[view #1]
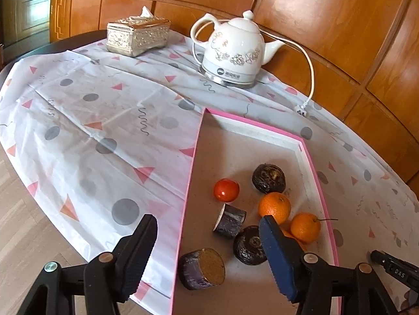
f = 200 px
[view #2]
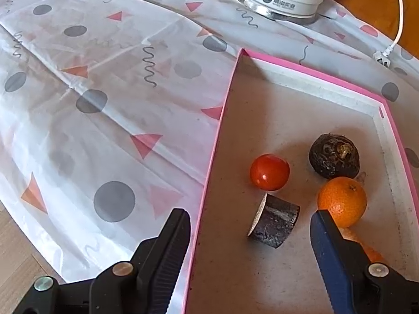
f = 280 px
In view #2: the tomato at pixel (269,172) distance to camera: 20 cm
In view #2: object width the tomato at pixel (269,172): 3 cm
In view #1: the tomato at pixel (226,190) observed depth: 22 cm
